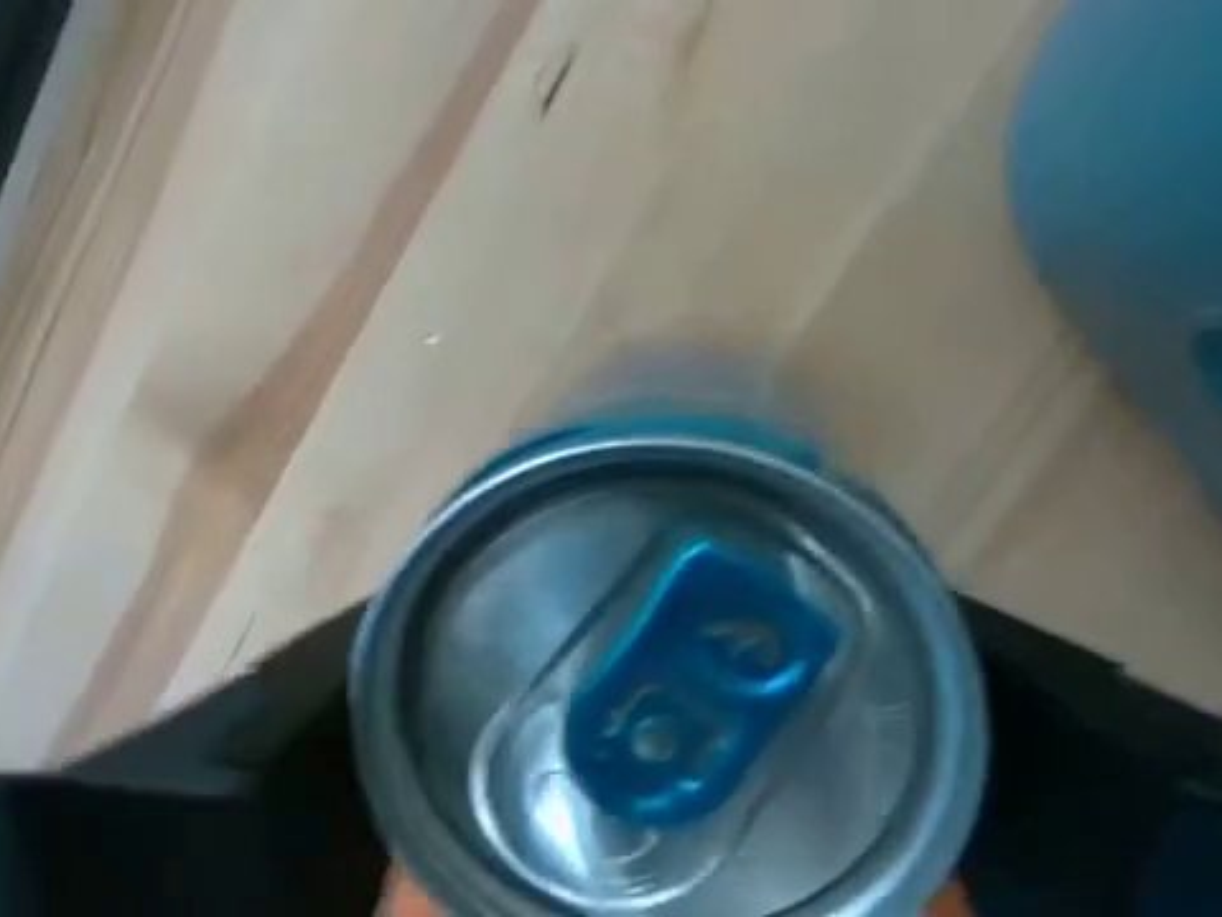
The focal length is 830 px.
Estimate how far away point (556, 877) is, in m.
0.071
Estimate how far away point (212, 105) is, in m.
0.193
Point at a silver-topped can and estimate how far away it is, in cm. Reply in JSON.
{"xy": [665, 673], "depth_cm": 6.6}
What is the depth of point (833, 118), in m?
0.175
